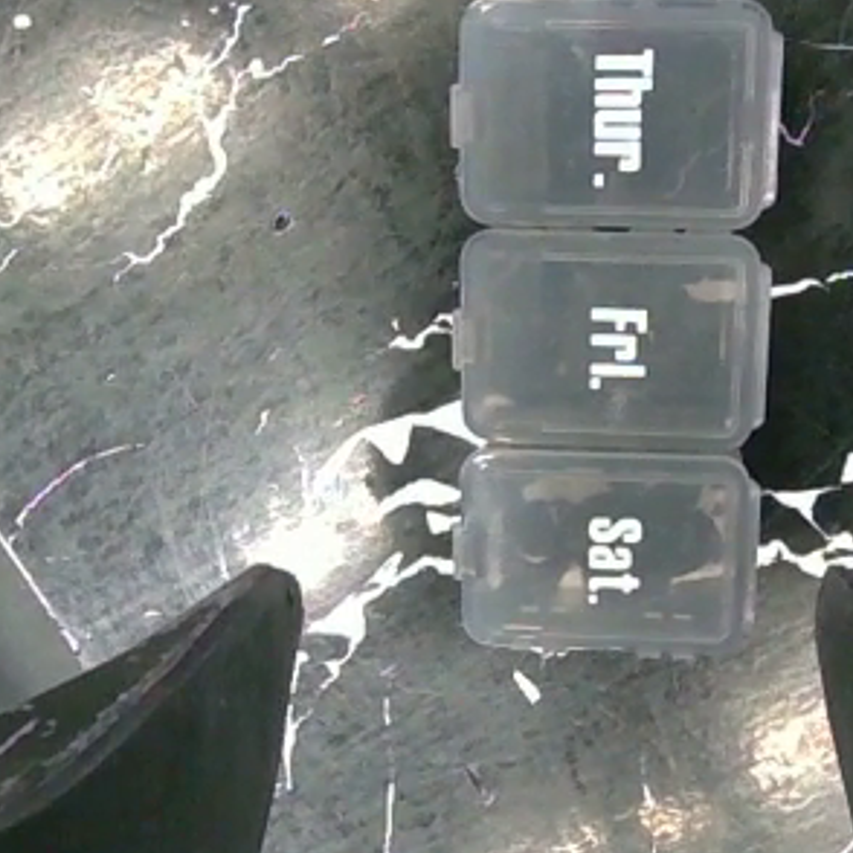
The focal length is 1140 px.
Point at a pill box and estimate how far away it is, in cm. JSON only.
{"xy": [604, 111], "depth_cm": 14.0}
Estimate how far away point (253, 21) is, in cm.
16.3
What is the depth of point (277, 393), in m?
0.175
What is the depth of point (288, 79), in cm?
16.5
